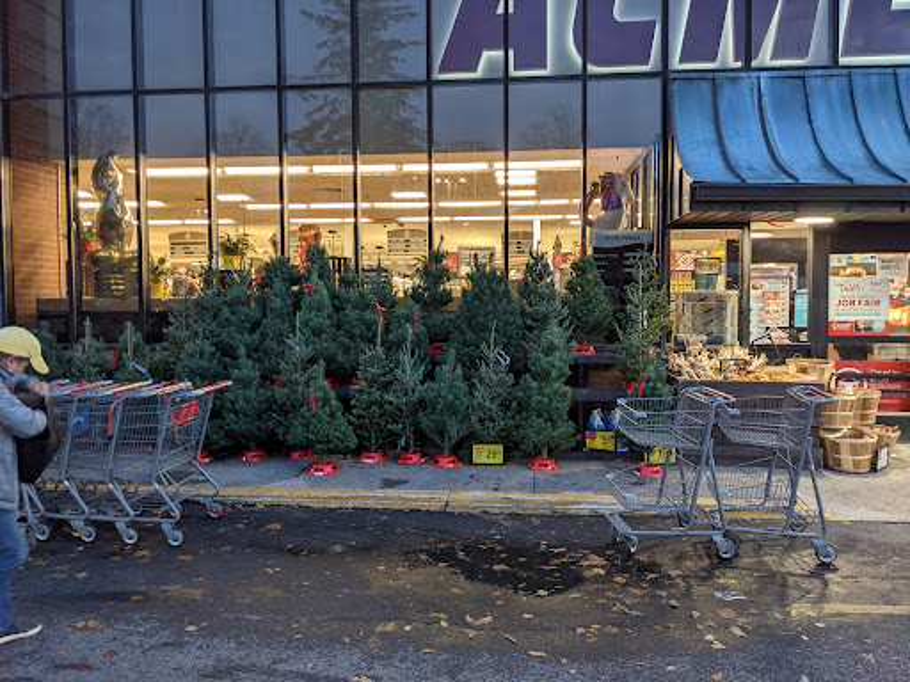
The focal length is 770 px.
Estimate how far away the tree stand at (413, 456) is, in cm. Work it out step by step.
Edge pixels: (396, 460), (426, 459)
True size ≈ 34.6 cm
Apparent size = √((426 - 396)² + (460 - 459)²) = 30 px
Depth = focal length · true size / apparent size = 770 · 34.6 / 30 = 888.1 cm
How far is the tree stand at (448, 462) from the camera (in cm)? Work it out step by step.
Edge pixels: (431, 462), (461, 462)
True size ≈ 34.3 cm
Apparent size = 461 - 431 = 30 px
Depth = focal length · true size / apparent size = 770 · 34.3 / 30 = 880.4 cm
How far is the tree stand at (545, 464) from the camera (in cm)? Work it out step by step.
Edge pixels: (530, 465), (558, 466)
True size ≈ 31.2 cm
Apparent size = √((558 - 530)² + (466 - 465)²) = 28 px
Depth = focal length · true size / apparent size = 770 · 31.2 / 28 = 858.0 cm
